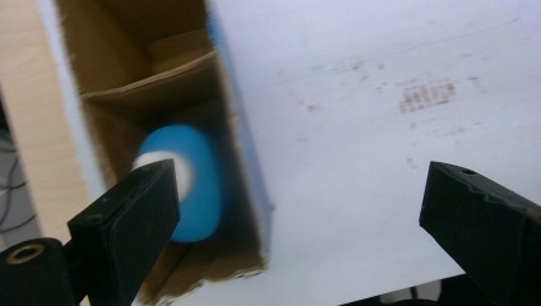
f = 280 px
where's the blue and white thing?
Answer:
in a cardboard box compartment
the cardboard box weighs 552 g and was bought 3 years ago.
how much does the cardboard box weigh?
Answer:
552 g
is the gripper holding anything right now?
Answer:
no, its jaws are open and nothing is held between them.
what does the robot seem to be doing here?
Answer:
it looks like it's either putting an item into a divided cardboard box or taking one out.
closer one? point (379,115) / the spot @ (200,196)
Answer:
the spot @ (200,196)
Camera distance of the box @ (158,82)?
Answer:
0.191 m
